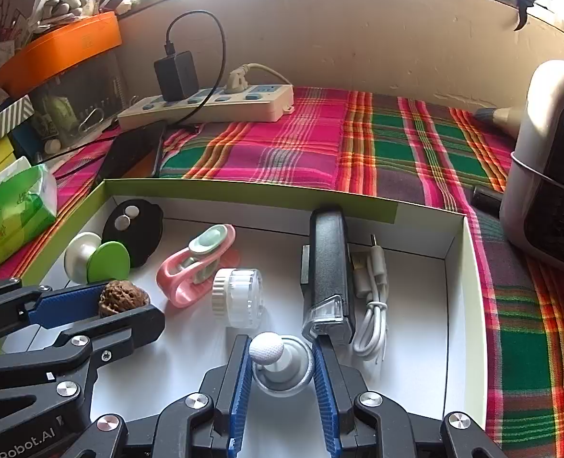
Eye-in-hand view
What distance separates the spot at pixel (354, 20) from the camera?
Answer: It's roughly 13.7 in from the lens.
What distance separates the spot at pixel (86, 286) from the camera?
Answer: It's roughly 5.2 in from the lens.
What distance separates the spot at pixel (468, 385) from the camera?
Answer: It's roughly 3.2 in from the lens.
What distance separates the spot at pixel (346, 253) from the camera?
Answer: It's roughly 5.1 in from the lens.
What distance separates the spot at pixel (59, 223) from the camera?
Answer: It's roughly 8.9 in from the lens.
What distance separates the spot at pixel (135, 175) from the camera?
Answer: It's roughly 9.8 in from the lens.
